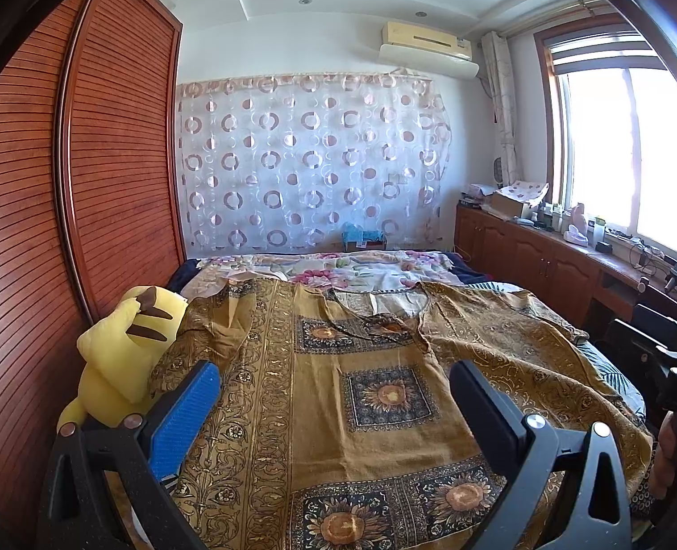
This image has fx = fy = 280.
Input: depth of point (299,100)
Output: 172.2 centimeters.
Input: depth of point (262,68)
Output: 158.4 centimeters.
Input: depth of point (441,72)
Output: 166.6 centimeters.
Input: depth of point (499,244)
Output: 168.2 centimeters.
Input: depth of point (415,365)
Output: 32.3 centimeters.
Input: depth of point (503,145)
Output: 173.4 centimeters.
